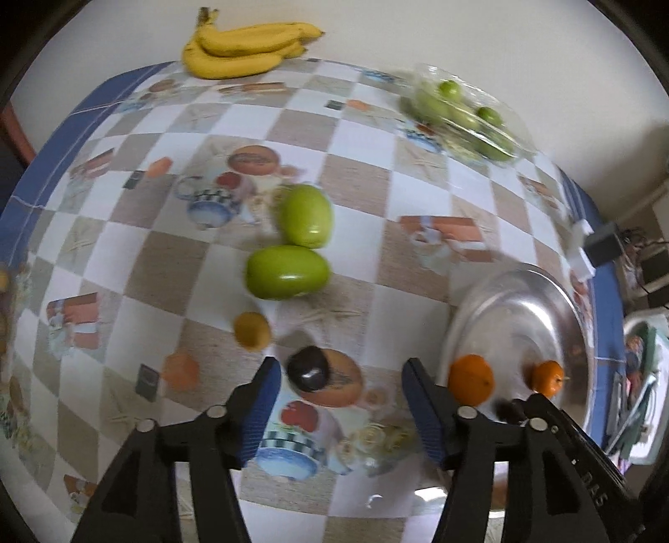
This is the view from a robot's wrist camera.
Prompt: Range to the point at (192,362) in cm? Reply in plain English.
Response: Depth: 15.6 centimeters.

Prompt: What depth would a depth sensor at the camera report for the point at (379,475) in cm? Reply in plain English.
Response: I'd say 15.5 centimeters.

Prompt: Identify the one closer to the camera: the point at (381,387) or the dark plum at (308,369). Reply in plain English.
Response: That would be the dark plum at (308,369).

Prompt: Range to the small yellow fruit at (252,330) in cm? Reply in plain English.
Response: About 15.1 centimeters from the camera.

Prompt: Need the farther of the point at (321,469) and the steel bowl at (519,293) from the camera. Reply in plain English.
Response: the steel bowl at (519,293)

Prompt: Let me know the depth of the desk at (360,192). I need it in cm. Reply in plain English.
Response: Approximately 21.9 centimeters.

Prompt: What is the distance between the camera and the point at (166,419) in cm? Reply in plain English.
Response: Close to 13.9 centimeters.

